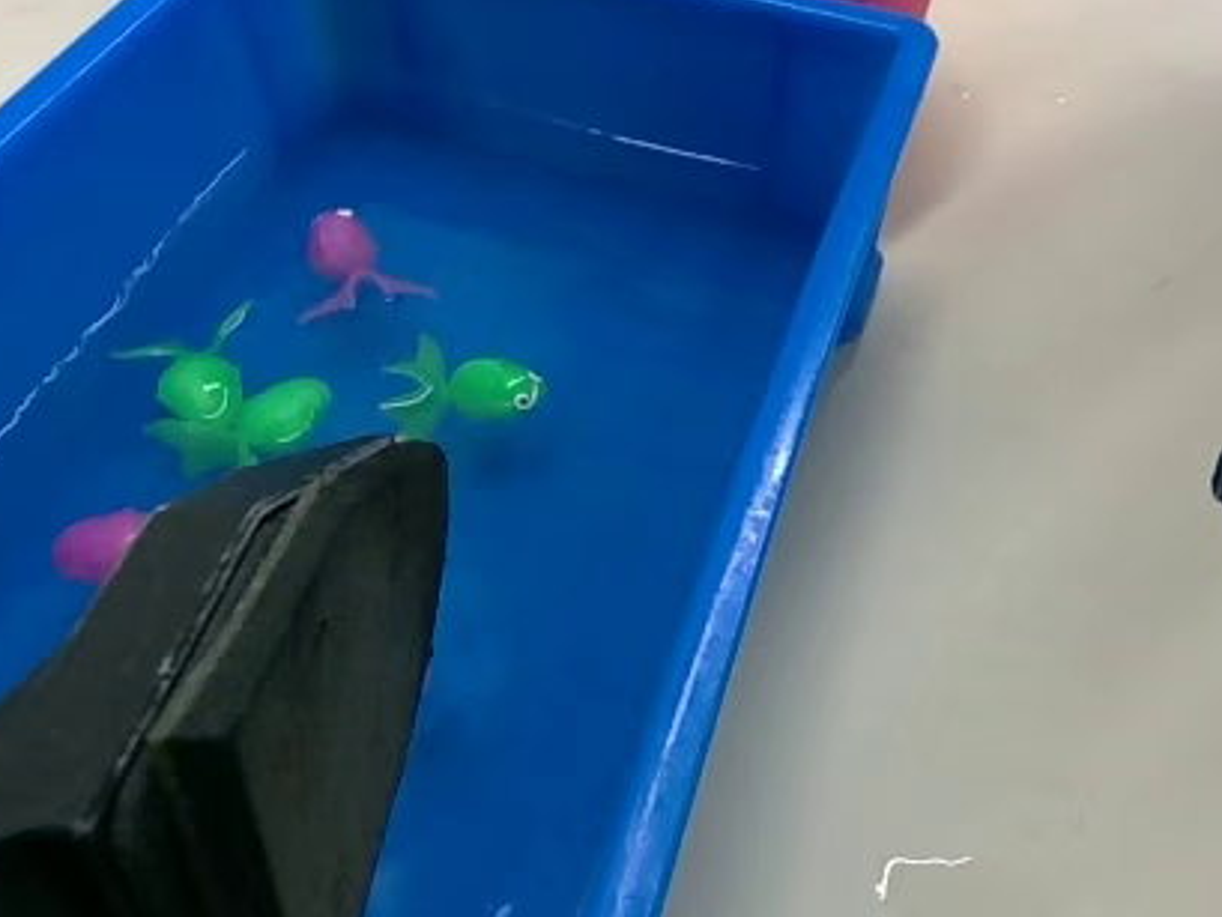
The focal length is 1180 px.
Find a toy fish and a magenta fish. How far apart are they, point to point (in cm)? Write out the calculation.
Toy fish: pixel (485, 389), depth ≈ 27.5 cm
Magenta fish: pixel (94, 545), depth ≈ 23.7 cm
Difference across the image ≈ 8.0 cm
Depth difference = 27.5 − 23.7 = 3.8 cm
Straight-line distance = √(difference across the image² + depth difference²) = √(8.0² + 3.8²) = 8.9 cm
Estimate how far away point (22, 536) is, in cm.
24.8
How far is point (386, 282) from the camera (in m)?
0.300
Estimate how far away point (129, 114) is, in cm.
27.1
